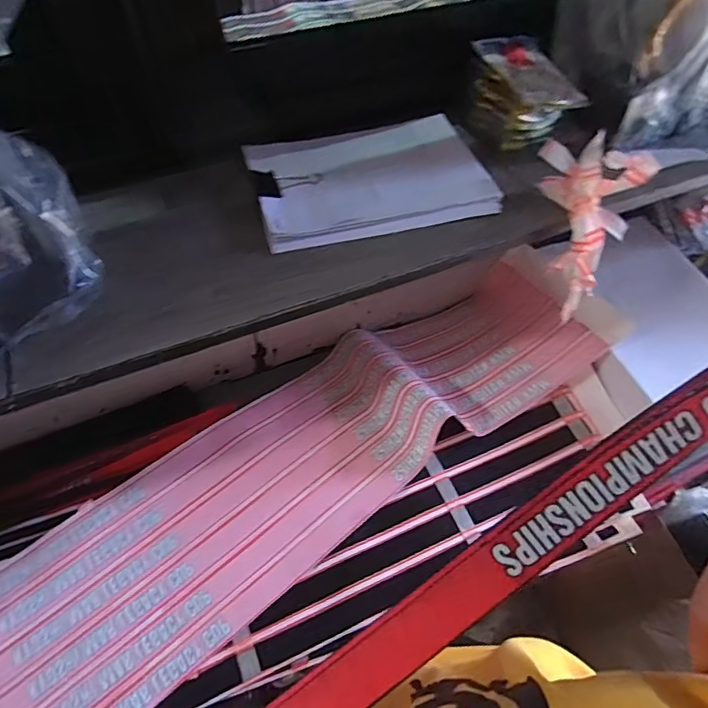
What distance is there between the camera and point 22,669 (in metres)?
0.480

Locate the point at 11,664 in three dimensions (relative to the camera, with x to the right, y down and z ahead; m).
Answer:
(-0.333, 0.302, 0.479)

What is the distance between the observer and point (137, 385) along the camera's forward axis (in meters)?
0.626

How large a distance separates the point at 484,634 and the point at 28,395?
4.113 ft

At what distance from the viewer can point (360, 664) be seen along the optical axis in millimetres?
240

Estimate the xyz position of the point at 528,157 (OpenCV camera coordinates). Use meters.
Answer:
(0.179, -0.202, 0.505)

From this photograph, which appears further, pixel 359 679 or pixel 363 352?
pixel 363 352

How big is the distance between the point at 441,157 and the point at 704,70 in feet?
0.865

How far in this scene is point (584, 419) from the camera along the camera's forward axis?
629 mm

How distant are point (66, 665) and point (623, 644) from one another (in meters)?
1.044

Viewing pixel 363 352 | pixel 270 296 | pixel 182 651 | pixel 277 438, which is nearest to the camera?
pixel 270 296

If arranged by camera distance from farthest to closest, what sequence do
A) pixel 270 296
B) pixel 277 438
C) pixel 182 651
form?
pixel 277 438
pixel 182 651
pixel 270 296

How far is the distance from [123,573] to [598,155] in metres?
0.629

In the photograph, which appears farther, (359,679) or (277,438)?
(277,438)

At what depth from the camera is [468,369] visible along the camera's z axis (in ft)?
2.204

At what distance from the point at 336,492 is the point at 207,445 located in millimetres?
169

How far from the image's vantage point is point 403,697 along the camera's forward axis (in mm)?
355

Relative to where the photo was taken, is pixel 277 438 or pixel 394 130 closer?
pixel 394 130

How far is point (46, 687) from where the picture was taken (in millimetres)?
474

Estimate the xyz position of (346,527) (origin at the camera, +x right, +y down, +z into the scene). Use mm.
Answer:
(-9, 194, 550)

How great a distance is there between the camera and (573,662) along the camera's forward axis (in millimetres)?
438

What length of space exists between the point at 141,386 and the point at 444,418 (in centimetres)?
38.1

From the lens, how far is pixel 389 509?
1.843ft
